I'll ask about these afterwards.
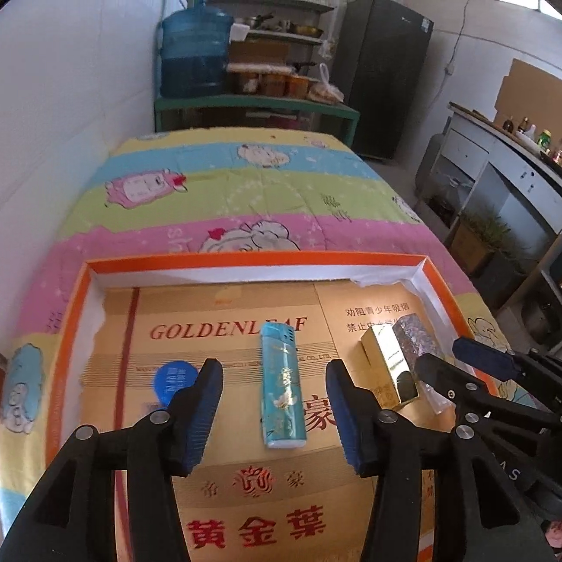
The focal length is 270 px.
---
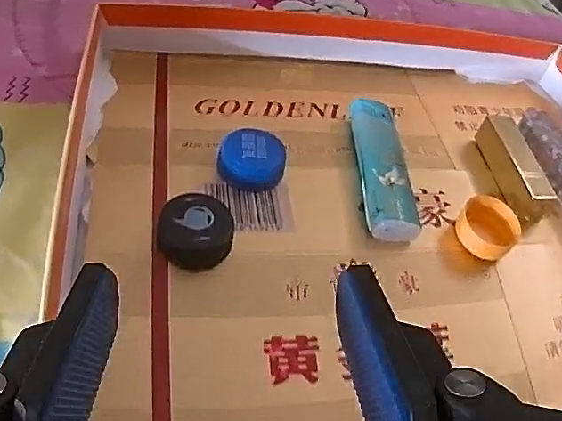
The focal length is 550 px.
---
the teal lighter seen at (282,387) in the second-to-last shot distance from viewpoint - 15 cm
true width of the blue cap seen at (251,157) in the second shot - 3 cm
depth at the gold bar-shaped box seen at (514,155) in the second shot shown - 25 cm
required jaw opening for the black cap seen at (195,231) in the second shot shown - 3 cm
